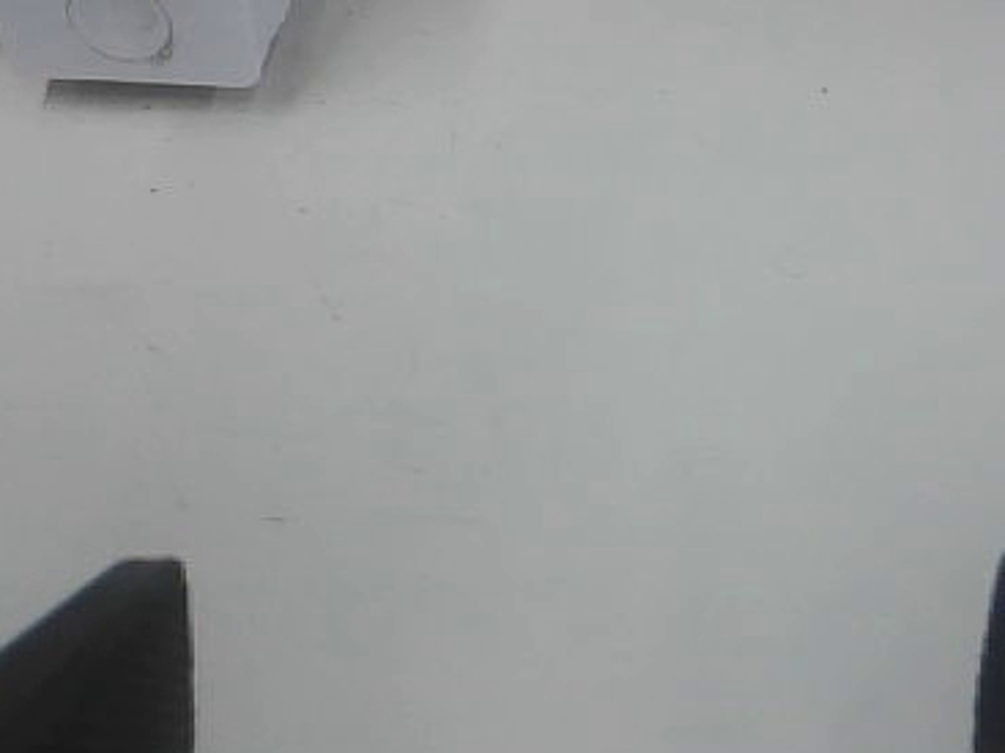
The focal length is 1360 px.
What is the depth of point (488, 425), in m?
0.442
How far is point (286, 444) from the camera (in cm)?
43.4
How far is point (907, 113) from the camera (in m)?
0.556
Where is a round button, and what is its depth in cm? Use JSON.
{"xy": [124, 23], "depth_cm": 49.9}
